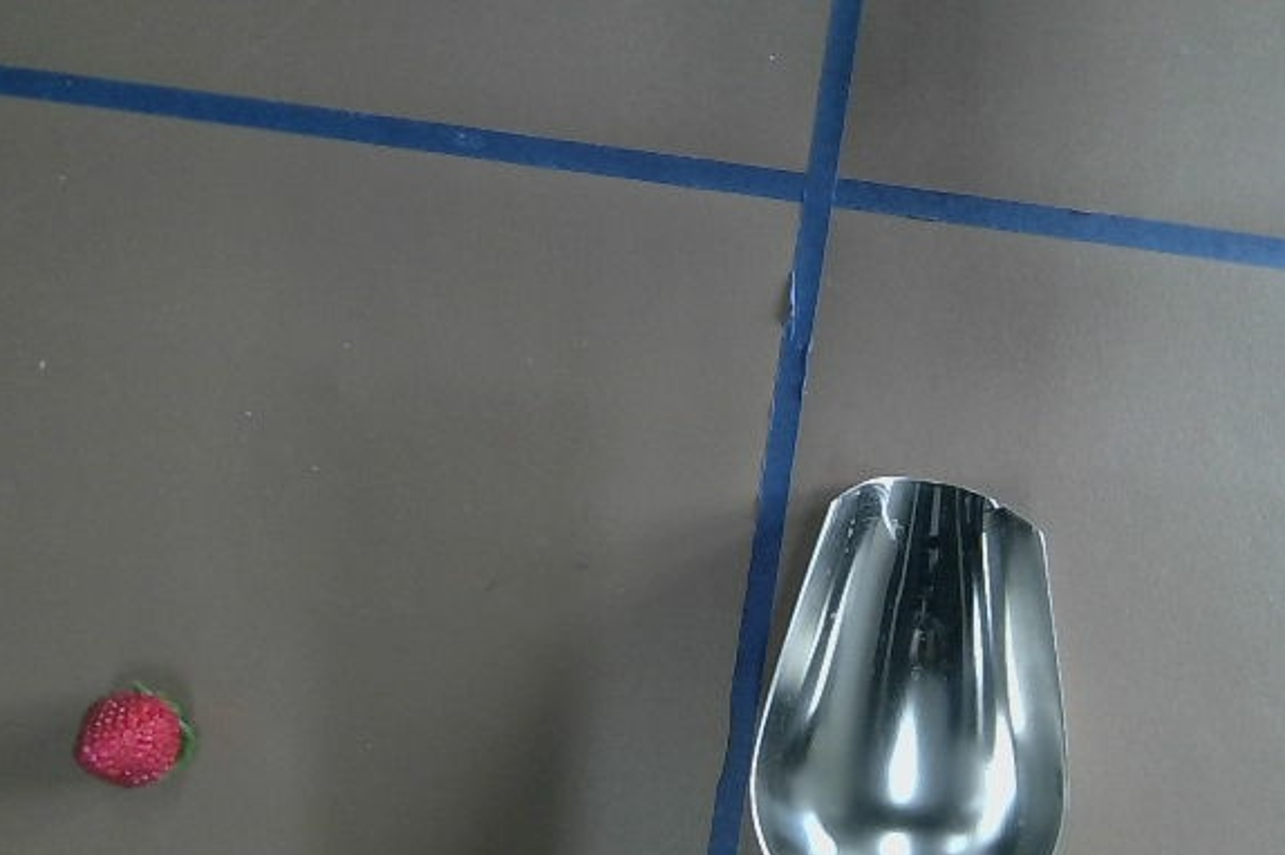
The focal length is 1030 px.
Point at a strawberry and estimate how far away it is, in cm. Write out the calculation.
Pixel: (135, 739)
Edges: (85, 714), (179, 761)
Span in the image = √((179 − 85)² + (761 − 714)²) = 105 px
Actual span ≈ 3.3 cm
Distance from the camera = focal length × actual span / span in the image = 1030 × 3.3 / 105 = 32.4 cm
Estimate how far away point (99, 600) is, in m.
0.356
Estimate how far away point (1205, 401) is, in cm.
35.0
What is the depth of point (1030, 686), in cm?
33.8
